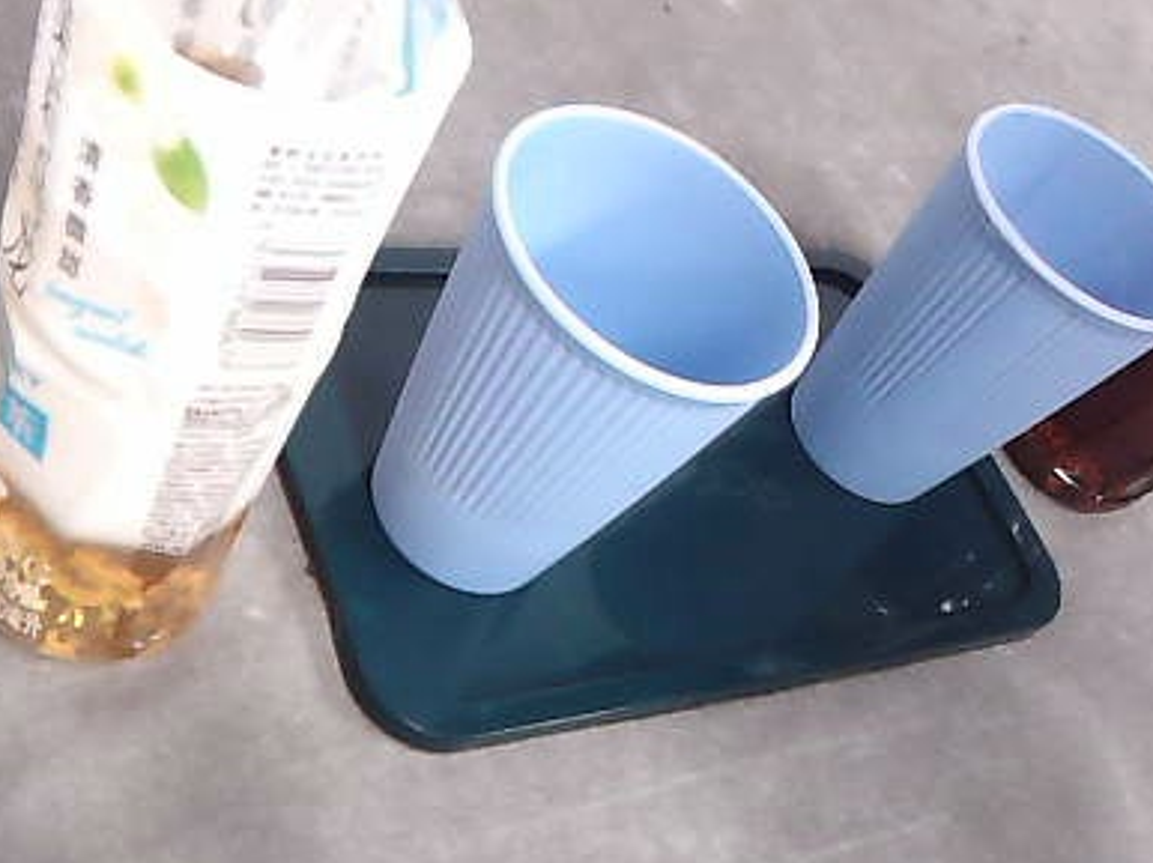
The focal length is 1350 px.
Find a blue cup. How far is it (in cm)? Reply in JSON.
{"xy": [625, 303], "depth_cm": 36.7}
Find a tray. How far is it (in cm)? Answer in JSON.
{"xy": [751, 583], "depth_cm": 43.6}
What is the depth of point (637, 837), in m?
0.378
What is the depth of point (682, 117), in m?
0.545
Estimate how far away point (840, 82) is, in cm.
60.5
